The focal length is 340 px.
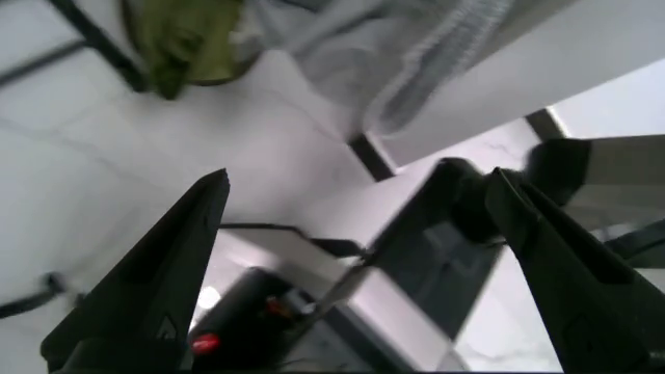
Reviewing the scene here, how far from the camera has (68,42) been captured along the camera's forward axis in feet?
2.252

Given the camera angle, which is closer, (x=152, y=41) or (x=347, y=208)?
(x=152, y=41)

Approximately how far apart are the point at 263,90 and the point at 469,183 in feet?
2.022

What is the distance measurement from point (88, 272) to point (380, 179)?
0.712 meters

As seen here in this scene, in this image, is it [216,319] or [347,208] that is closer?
[216,319]

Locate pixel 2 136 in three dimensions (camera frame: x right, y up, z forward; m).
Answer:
(-0.610, 0.096, 0.615)

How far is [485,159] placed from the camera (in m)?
1.201

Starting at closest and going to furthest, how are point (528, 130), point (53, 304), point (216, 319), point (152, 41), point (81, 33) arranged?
1. point (152, 41)
2. point (216, 319)
3. point (53, 304)
4. point (81, 33)
5. point (528, 130)

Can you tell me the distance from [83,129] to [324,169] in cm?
54.5

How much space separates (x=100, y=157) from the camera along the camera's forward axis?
0.679 meters

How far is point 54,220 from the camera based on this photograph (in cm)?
62.6

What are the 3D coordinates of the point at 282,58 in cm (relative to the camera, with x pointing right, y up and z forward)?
(-13.5, 35.9, 92.7)

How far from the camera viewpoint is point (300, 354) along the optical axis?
13.68 inches

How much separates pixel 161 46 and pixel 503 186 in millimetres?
396

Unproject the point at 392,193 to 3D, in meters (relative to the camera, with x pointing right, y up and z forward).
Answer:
(0.180, -0.016, 0.990)

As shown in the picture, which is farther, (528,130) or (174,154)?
(528,130)

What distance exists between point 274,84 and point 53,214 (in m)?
0.566

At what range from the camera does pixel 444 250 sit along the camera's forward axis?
41.7 centimetres

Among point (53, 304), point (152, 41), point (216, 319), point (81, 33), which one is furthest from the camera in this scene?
point (81, 33)

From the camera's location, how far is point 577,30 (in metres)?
0.491

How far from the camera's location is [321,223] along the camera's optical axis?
87.3 cm

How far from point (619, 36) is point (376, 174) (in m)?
0.583

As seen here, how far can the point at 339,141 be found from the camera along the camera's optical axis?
948mm
